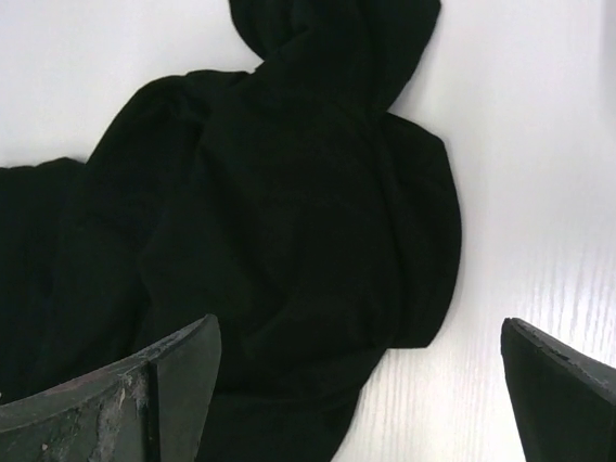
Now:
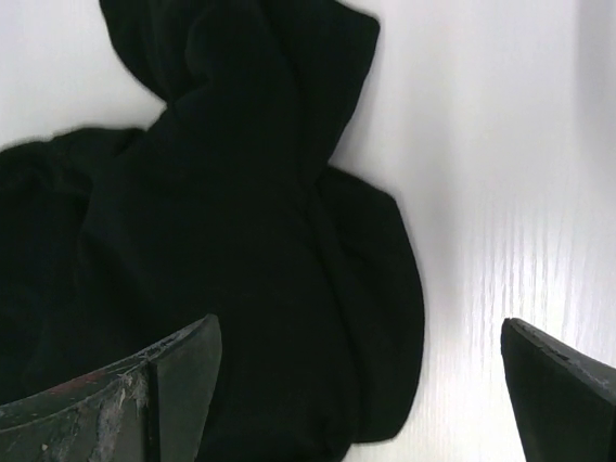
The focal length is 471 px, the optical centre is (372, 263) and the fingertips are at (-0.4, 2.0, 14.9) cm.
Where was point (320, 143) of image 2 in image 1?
[386, 90]
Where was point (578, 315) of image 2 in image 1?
[595, 246]
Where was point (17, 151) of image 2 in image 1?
[159, 83]
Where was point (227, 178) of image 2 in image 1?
[312, 108]
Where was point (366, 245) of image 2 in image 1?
[416, 176]
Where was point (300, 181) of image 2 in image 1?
[368, 117]
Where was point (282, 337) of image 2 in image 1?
[343, 241]
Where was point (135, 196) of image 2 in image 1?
[242, 116]
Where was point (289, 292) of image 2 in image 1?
[352, 204]
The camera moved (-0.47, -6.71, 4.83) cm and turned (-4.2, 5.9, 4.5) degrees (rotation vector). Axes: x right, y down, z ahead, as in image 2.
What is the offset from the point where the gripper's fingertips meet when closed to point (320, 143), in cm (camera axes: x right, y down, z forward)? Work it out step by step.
Match in image 1: (386, 90)
Lens distortion: small
Corrected for the turn = (386, 90) rotated by (4.2, -5.9, -4.5) degrees = (322, 50)
Shift in y = 50 - 143 = -93 px
Pixels from centre = 50 - 263 = -213 px
Depth = (focal length * move down - pixels from centre * move ahead) / shift = (471 * (-6.71) - (-213) * 4.83) / (-93) = (-3160.41 - (-1028.79)) / (-93) = -2131.62 / (-93) = 22.9 cm
Right of the camera = (x - centre x) * depth / focal length = (320 - 372) * 22.9 / 471 = -2.5 cm
Down from the camera = (y - centre y) * depth / focal length = (143 - 263) * 22.9 / 471 = -5.8 cm
From the fingertips = (right, down, depth) - fingertips = (-2.5, -5.8, 22.9) - (-0.4, 2.0, 14.9) = (-2.1, -7.8, 8.0) cm
Would the fingertips close on that exact spot? no
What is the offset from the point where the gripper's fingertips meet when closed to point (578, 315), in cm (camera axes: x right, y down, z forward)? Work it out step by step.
Match in image 1: (595, 246)
Lens distortion: small
Corrected for the turn = (595, 246) rotated by (4.2, -5.9, -4.5) degrees = (536, 198)
Shift in y = 198 - 315 = -117 px
Pixels from centre = 198 - 263 = -65 px
Depth = (focal length * move down - pixels from centre * move ahead) / shift = (471 * (-6.71) - (-65) * 4.83) / (-117) = (-3160.41 - (-313.95)) / (-117) = -2846.46 / (-117) = 24.3 cm
Right of the camera = (x - centre x) * depth / focal length = (578 - 372) * 24.3 / 471 = 10.6 cm
Down from the camera = (y - centre y) * depth / focal length = (315 - 263) * 24.3 / 471 = 2.7 cm
From the fingertips = (right, down, depth) - fingertips = (10.6, 2.7, 24.3) - (-0.4, 2.0, 14.9) = (11.0, 0.7, 9.4) cm
Would the fingertips close on that exact spot? no
